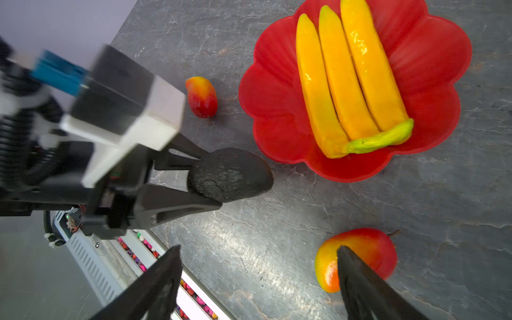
> Should the TCP slide left or right to align with the dark bumpy avocado at <230, 175>?
left
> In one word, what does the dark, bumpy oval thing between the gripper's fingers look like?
Avocado
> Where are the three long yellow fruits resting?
They are in the red bowl.
> Tell me how far into the scene the dark bumpy avocado at <230, 175> sits, measured from the camera. A rough figure will do.
0.17 m
> How far left or right of the fingertips is the red-yellow mango at <368, 250>? A rough figure will do.
0.11 m right
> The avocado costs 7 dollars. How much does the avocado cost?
7 dollars
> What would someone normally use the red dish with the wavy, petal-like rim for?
It is normally used for holding or serving food.
